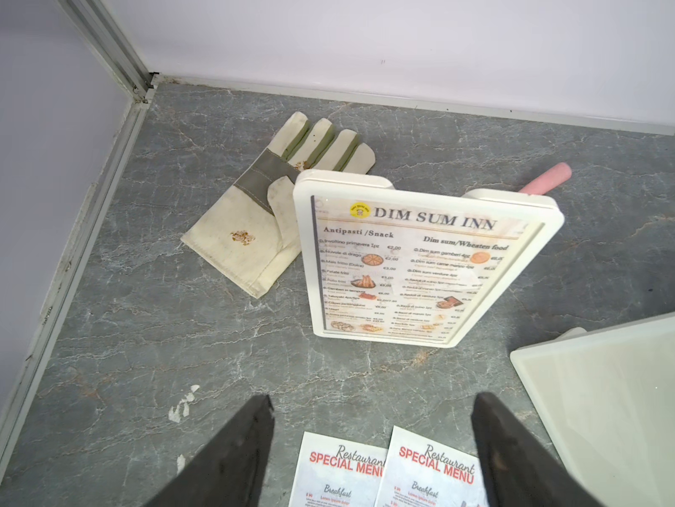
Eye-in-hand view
For the next grasp on the white DIM SUM INN menu located at (414, 271), shift left or shift right? Answer in a sentence.

Measured against the claw, the white DIM SUM INN menu located at (414, 271) lies right.

How far does the hand have to reach forward to get level with the white DIM SUM INN menu located at (414, 271) in m? Round it. Answer in a sentence.

Moving straight along its axis, the tool tip reaches the level of the white DIM SUM INN menu located at (414, 271) after 0.13 metres.

